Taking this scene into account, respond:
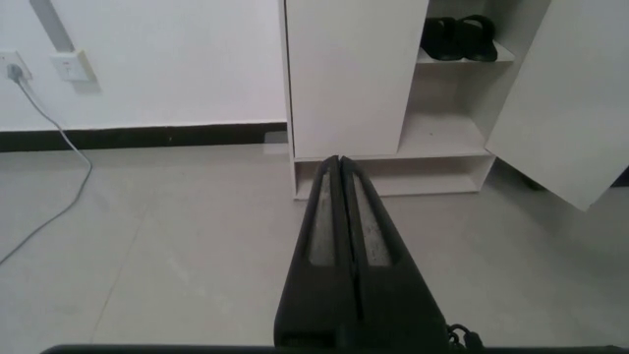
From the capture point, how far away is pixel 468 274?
2.635 feet

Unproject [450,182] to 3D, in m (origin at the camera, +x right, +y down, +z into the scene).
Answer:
(0.432, 0.001, 0.997)

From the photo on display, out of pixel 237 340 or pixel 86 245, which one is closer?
pixel 237 340

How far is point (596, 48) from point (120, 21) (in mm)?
1116

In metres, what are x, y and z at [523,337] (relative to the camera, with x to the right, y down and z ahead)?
(0.461, 0.337, 0.694)

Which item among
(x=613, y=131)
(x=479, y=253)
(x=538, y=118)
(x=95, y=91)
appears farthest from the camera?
(x=95, y=91)

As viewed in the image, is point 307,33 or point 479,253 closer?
point 307,33

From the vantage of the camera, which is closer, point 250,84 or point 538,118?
point 538,118

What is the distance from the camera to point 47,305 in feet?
2.46

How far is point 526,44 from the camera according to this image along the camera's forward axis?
2.395 feet

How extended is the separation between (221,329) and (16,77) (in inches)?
37.94

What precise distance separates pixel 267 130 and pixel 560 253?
0.94m

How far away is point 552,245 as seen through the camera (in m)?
0.86

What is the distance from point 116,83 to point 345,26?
2.506 ft

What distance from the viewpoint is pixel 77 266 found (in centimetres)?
81.8

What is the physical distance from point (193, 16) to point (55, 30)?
1.228 feet

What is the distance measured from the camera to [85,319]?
0.73m

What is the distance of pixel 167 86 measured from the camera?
39.96 inches

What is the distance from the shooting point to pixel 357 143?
0.83 metres

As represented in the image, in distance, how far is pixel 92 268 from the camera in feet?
2.68

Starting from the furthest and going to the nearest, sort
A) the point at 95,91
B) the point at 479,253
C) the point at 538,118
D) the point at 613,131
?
the point at 95,91
the point at 479,253
the point at 538,118
the point at 613,131

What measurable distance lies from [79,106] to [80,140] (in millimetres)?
133

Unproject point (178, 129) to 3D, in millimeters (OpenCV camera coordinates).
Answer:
(-455, -181, 1111)
